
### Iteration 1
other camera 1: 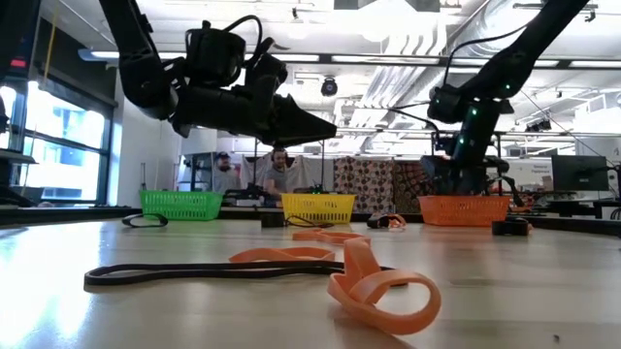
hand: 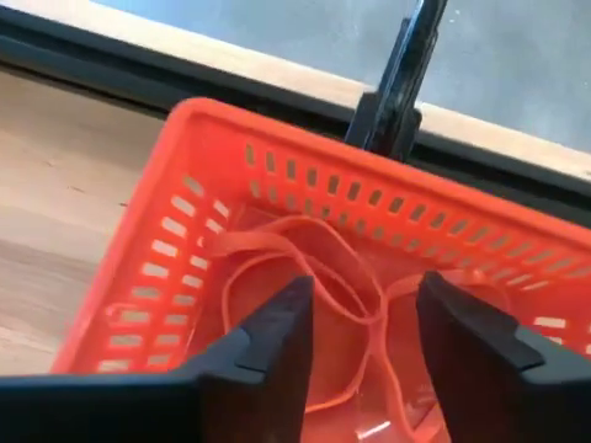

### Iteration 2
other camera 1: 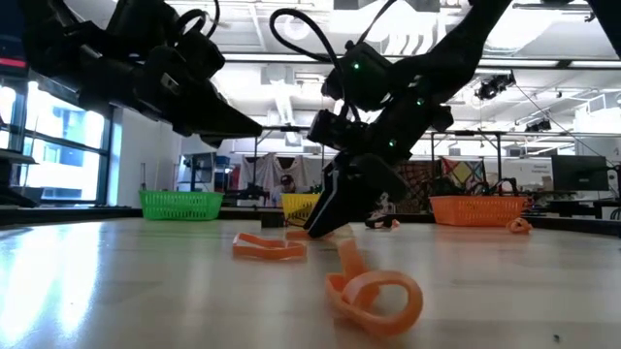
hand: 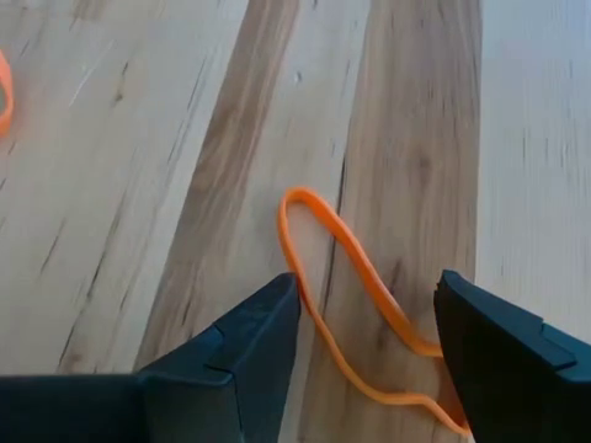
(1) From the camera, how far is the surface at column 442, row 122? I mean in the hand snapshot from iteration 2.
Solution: Roughly 12.3 centimetres.
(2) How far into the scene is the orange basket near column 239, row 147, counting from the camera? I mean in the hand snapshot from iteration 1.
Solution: Roughly 12.2 centimetres.
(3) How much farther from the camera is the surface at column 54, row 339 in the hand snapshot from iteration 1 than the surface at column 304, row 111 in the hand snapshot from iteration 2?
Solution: 3.5 centimetres.
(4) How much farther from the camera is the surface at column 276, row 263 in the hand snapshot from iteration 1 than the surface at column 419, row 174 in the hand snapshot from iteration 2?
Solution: 4.0 centimetres.
